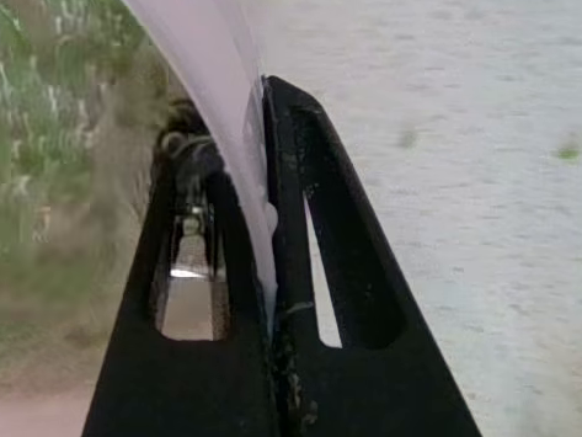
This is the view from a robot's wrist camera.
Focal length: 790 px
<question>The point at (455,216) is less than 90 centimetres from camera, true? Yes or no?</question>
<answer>Yes.</answer>
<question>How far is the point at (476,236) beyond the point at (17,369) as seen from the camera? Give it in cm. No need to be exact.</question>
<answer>22 centimetres.</answer>
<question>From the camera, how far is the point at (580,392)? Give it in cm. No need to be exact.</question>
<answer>42 centimetres.</answer>
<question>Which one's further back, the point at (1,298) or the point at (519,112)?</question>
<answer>The point at (519,112).</answer>
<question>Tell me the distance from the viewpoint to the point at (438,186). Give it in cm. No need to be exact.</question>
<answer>37 centimetres.</answer>
